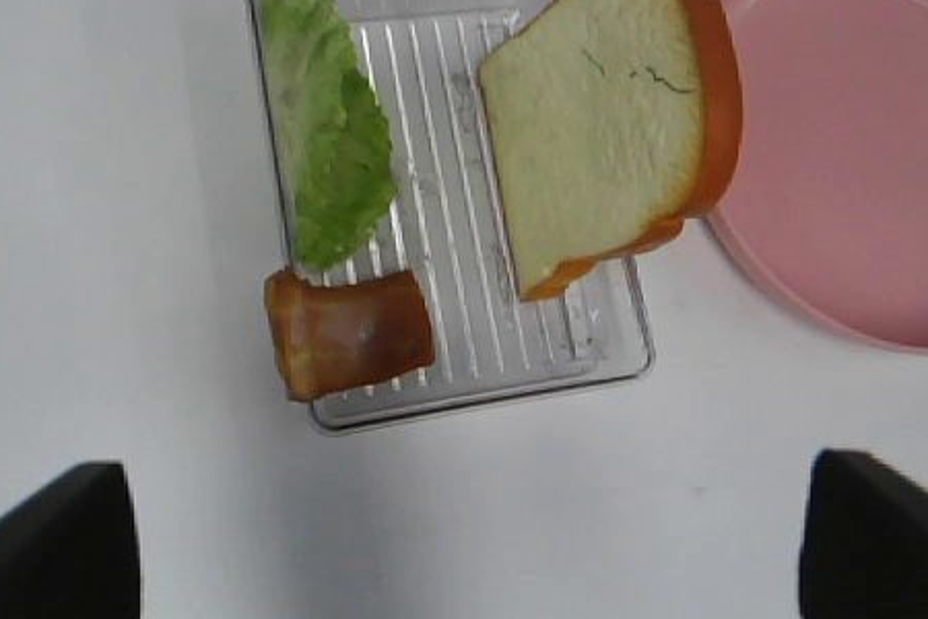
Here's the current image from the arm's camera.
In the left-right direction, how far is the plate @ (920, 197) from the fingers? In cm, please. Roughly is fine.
right 22
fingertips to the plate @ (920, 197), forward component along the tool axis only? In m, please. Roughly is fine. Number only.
0.35
